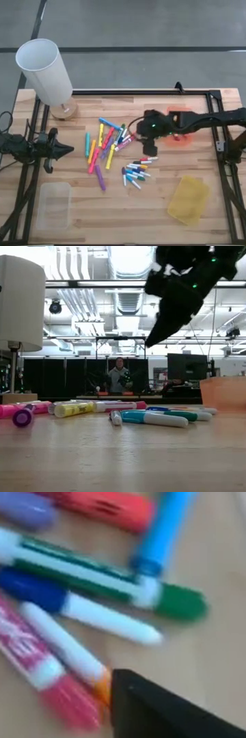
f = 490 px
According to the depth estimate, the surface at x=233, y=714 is 0.27 m from the camera.
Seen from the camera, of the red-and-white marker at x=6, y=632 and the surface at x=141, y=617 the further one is the surface at x=141, y=617.
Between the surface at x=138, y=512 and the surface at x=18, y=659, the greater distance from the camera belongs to the surface at x=138, y=512.
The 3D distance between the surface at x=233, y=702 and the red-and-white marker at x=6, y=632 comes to 0.12 m.
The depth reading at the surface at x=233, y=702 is 0.27 m.
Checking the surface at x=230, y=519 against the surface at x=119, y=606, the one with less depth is the surface at x=119, y=606.
